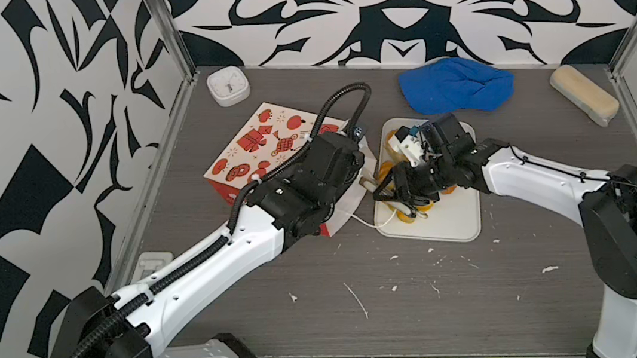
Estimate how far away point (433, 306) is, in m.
0.843
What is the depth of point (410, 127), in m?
0.880
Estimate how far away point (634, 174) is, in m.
0.530
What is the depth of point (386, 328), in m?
0.821
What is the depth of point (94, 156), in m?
0.890
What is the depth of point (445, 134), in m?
0.743
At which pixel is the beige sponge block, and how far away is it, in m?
(597, 103), 1.117 m
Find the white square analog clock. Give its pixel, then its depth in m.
(229, 86), 1.149 m
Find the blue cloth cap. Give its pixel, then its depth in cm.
(452, 84), 113.9 cm
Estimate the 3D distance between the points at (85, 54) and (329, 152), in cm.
58.9
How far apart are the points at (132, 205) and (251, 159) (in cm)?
34.2
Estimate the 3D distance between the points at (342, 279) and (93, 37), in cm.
67.9
